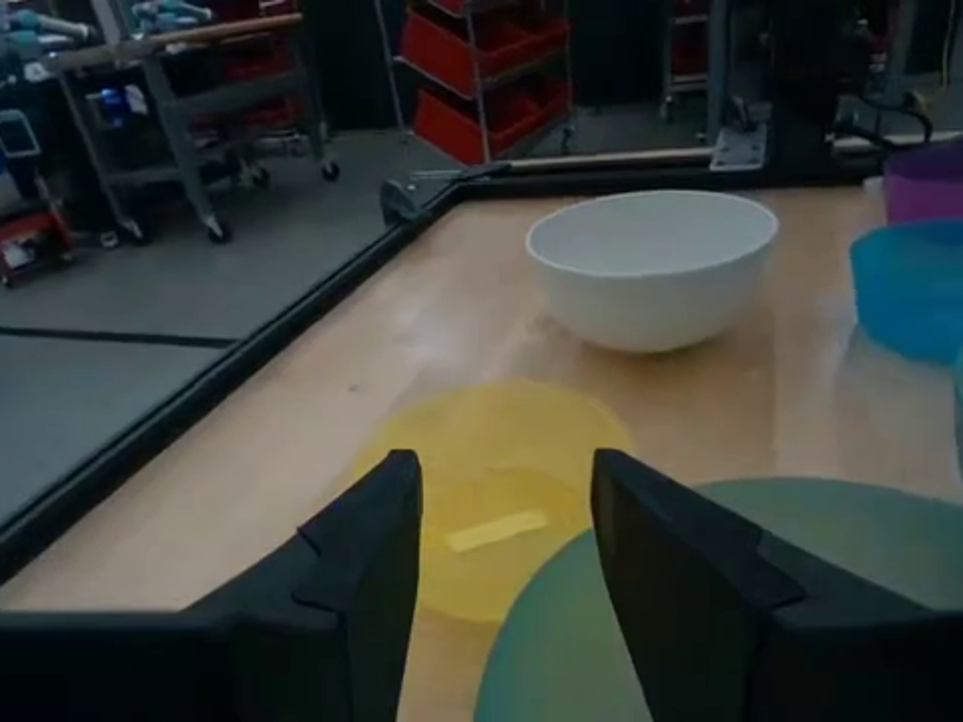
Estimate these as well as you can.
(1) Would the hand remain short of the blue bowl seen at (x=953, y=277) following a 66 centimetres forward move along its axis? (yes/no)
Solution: no
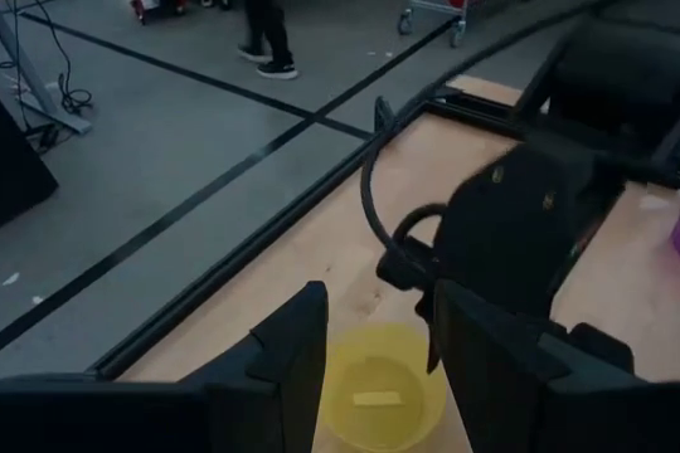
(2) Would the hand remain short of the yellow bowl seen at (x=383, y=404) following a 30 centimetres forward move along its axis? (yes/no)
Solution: no
